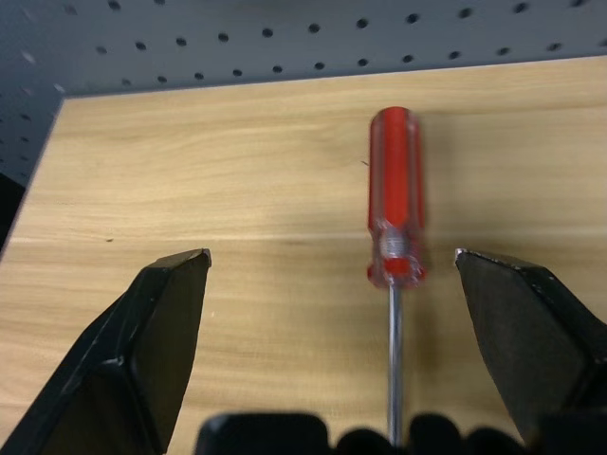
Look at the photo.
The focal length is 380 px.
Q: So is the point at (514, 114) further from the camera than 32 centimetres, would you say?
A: no
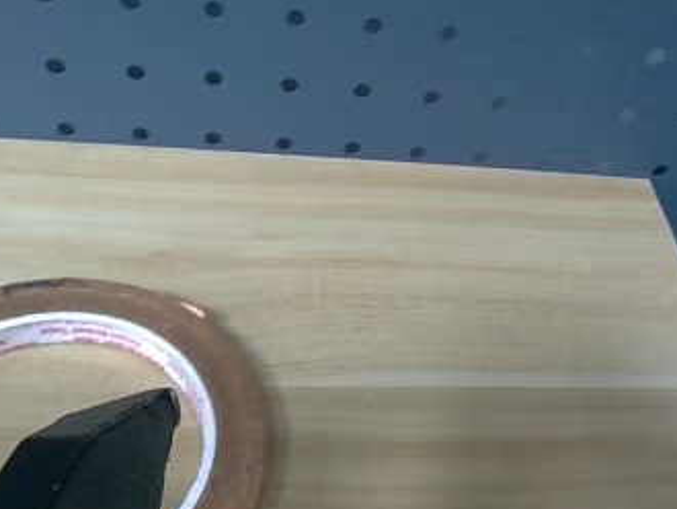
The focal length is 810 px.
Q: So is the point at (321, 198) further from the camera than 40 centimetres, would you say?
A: no
